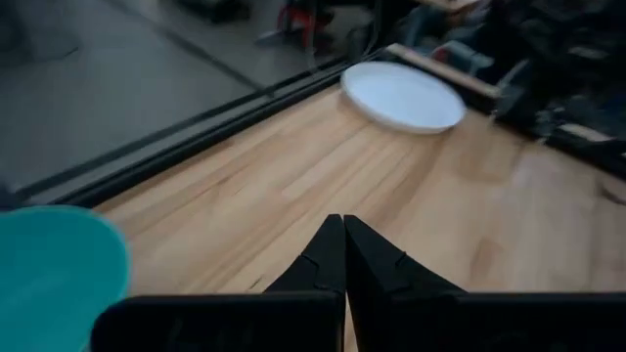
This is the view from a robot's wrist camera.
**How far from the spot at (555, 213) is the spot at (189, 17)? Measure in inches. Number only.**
126.9

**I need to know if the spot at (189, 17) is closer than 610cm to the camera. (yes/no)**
yes

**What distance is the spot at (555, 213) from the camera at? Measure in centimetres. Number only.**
51.5

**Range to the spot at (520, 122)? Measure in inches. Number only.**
27.2

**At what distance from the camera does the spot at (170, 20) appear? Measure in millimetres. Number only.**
2770

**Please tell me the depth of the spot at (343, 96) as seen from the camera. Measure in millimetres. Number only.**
659

